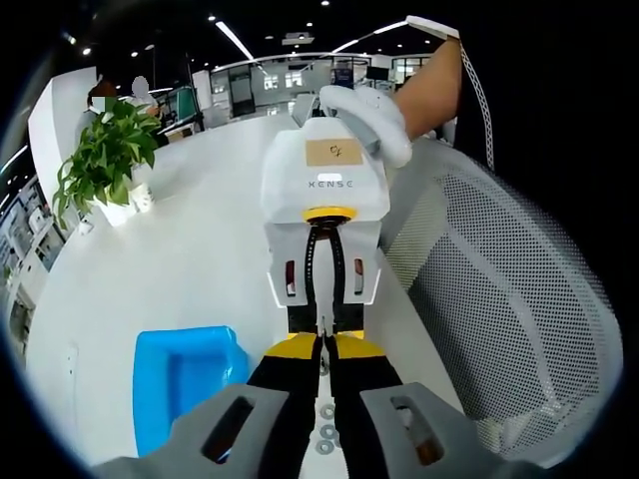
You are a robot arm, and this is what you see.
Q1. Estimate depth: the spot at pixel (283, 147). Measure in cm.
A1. About 9.7 centimeters.

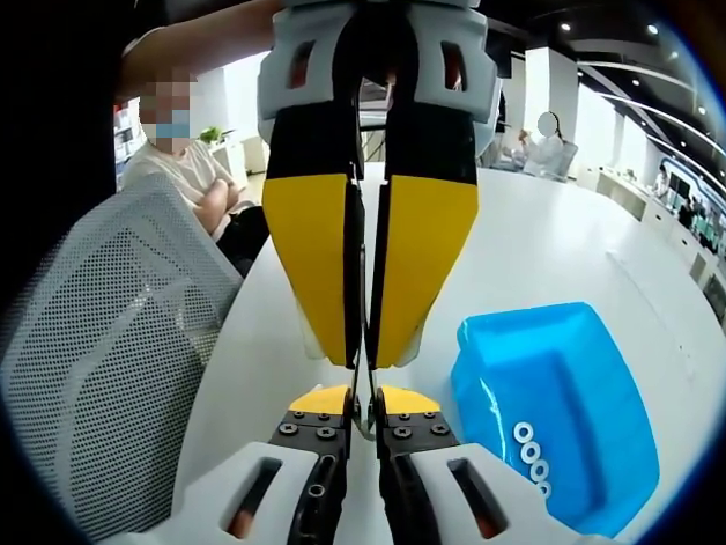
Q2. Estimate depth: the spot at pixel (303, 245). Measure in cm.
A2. About 5.3 centimeters.

